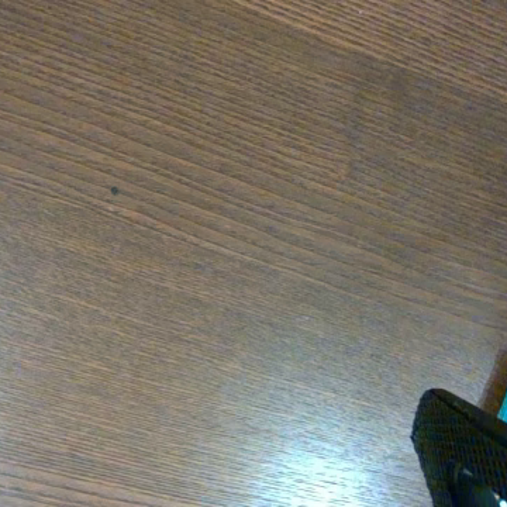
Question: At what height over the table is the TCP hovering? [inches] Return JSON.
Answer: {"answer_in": 5.0}

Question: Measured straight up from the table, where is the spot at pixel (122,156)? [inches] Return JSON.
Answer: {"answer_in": 0.0}

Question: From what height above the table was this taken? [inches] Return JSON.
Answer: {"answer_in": 8.4}

